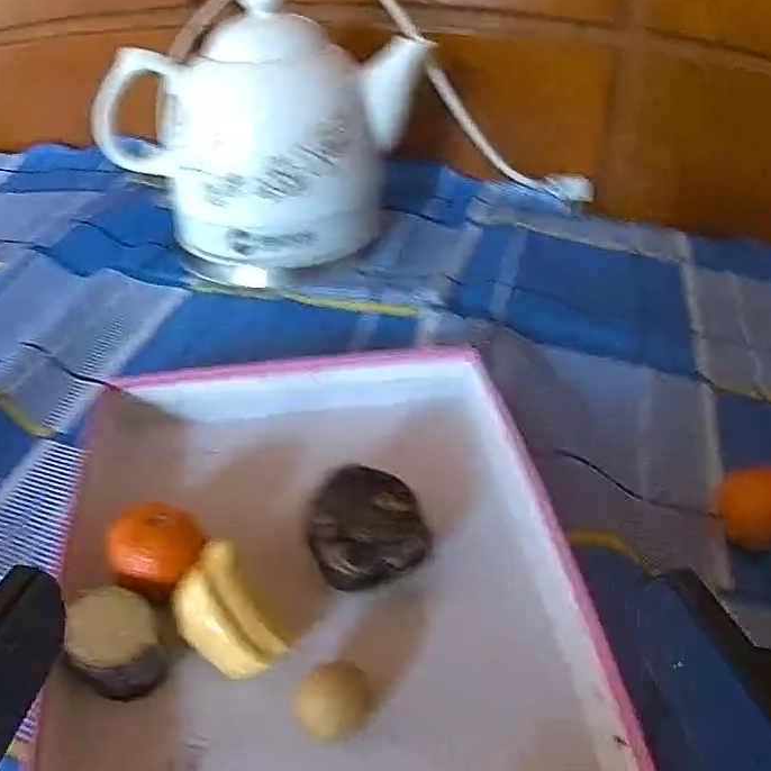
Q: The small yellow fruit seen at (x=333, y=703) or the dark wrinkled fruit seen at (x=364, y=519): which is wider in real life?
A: dark wrinkled fruit
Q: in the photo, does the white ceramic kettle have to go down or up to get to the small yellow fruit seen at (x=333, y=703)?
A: down
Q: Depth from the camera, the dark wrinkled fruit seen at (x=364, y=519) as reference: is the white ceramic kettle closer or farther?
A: farther
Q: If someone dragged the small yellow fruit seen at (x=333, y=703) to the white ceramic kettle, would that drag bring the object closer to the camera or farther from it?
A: farther
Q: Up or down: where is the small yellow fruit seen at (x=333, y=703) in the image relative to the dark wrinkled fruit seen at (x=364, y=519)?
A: down
